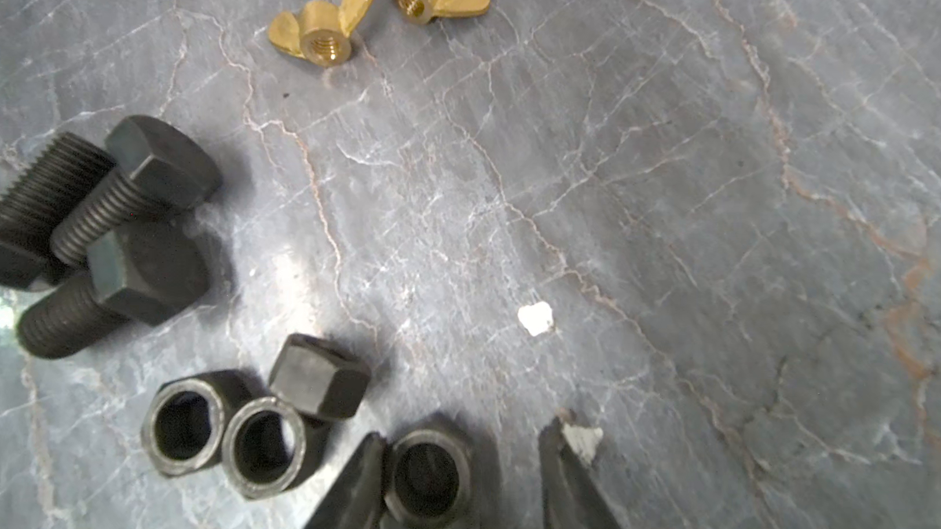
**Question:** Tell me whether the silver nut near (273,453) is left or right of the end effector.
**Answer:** Left.

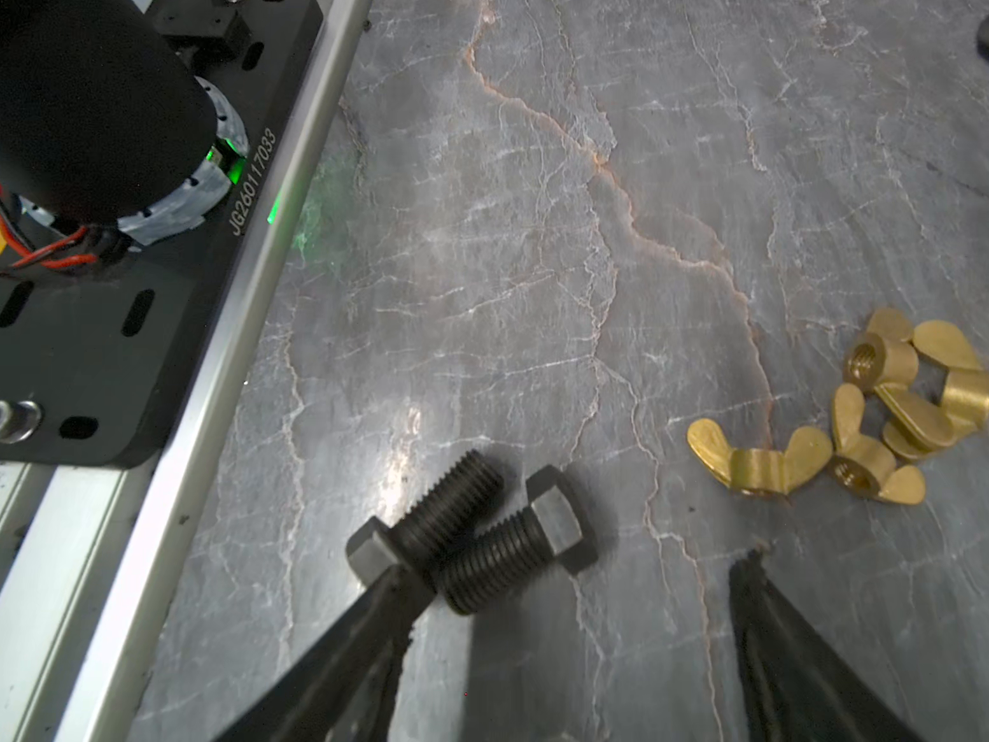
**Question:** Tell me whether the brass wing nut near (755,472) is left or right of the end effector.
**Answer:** Right.

